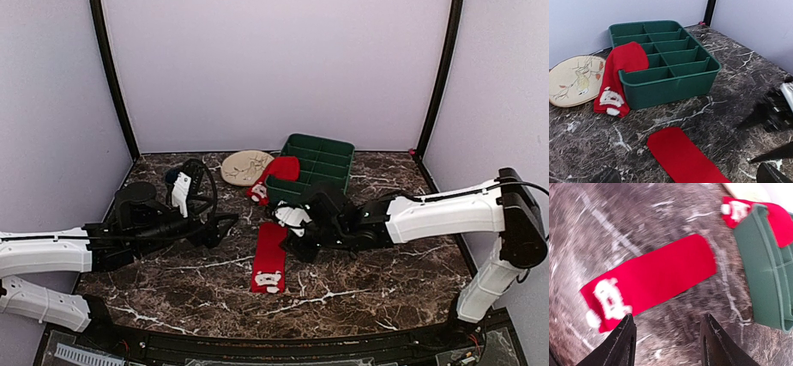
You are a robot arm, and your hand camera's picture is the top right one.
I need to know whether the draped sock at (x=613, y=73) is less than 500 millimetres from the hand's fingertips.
Yes.
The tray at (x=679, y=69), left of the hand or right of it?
Going by the photo, left.
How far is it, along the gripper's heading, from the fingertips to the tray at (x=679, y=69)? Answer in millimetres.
Looks like 344 millimetres.
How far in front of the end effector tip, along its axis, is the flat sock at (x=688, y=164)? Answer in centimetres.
15.4 centimetres or so.
